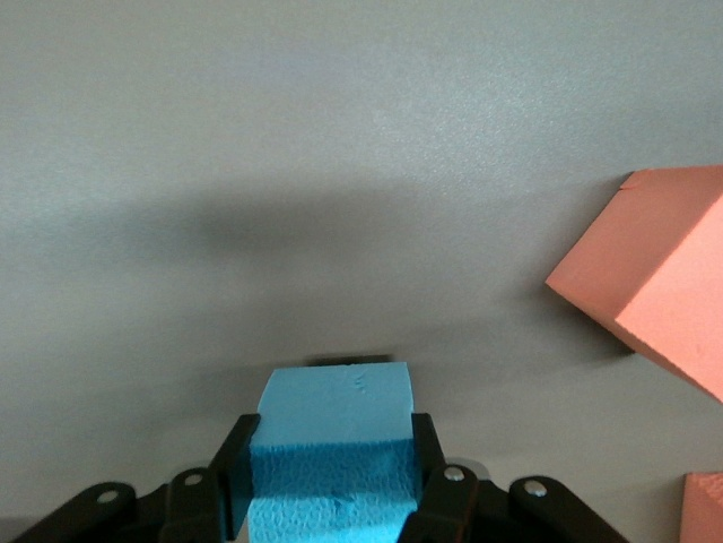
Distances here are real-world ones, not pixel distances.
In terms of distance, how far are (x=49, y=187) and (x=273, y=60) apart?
11.4 cm

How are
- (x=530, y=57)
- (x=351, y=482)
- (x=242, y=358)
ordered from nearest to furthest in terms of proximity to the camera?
(x=351, y=482)
(x=530, y=57)
(x=242, y=358)

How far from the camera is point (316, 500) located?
0.430 feet

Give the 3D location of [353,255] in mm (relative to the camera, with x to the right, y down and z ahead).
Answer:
(-5, -8, 197)

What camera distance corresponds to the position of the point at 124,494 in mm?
105

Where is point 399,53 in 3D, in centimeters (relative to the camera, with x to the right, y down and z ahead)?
(1.5, -9.0, 17.9)

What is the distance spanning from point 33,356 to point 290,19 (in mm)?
196

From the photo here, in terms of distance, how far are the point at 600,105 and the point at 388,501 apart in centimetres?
17.4

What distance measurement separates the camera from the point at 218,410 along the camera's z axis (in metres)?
0.21

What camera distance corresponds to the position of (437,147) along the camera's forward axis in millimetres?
187

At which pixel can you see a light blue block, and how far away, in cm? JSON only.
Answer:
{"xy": [336, 424], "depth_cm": 14.2}

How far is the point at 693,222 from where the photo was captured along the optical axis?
0.14 metres

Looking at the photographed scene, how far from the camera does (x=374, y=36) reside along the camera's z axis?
177 millimetres

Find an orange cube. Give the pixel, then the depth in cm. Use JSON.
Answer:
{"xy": [655, 273], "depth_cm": 13.8}

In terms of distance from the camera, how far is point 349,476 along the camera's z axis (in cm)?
13.2

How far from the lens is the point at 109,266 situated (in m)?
0.20

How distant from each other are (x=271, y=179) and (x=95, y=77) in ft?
0.28

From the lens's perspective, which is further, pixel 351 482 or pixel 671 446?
pixel 671 446

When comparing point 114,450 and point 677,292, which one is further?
point 114,450
